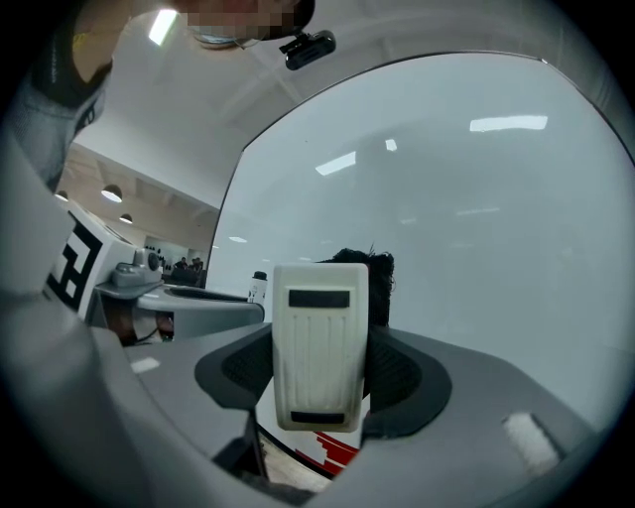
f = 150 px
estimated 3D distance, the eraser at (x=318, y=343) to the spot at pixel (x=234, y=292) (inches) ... 13.1
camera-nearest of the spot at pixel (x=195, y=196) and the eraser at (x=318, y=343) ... eraser at (x=318, y=343)
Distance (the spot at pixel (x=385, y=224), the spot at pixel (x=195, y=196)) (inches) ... 154.2
